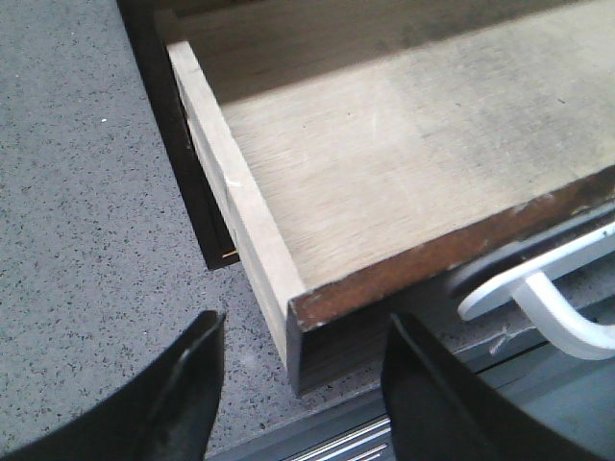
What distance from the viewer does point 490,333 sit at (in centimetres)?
31.6

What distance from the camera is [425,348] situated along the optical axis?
0.094 meters

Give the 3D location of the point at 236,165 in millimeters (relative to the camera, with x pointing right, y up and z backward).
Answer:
(-25, 16, -163)

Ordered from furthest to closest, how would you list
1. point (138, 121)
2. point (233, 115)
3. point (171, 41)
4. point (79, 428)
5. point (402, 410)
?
point (138, 121) > point (233, 115) > point (171, 41) > point (402, 410) > point (79, 428)

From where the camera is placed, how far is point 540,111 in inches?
10.14

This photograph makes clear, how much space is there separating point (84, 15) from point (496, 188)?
46.5 cm

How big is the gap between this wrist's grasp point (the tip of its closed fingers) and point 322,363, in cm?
3.7

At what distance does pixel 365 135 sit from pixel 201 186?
9.3 cm

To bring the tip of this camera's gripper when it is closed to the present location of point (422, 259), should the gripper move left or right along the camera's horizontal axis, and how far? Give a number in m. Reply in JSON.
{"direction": "right", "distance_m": 0.031}

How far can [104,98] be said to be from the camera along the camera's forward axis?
0.431 meters

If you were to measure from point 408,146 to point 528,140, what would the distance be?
6.2 cm

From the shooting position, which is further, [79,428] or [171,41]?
[171,41]

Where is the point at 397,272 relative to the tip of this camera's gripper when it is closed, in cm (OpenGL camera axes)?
(2.4, 1.7, -0.7)

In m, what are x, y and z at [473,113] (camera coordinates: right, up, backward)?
(0.089, 0.052, -0.256)

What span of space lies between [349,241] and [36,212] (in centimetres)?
26.8

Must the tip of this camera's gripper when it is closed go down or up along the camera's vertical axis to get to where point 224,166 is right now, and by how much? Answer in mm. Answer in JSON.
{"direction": "up", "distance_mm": 48}

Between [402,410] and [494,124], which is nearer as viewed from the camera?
[402,410]

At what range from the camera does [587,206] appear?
0.137 metres

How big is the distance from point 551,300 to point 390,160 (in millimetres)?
107

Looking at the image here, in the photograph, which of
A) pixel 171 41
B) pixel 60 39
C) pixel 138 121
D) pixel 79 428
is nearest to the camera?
pixel 79 428

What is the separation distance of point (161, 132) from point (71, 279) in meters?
0.166

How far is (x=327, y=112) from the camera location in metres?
0.251

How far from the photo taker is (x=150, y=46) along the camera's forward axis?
18.5 cm

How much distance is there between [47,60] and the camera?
0.459m

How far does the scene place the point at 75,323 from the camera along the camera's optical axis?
31.1cm

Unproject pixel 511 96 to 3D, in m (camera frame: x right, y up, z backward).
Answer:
(0.112, 0.063, -0.263)
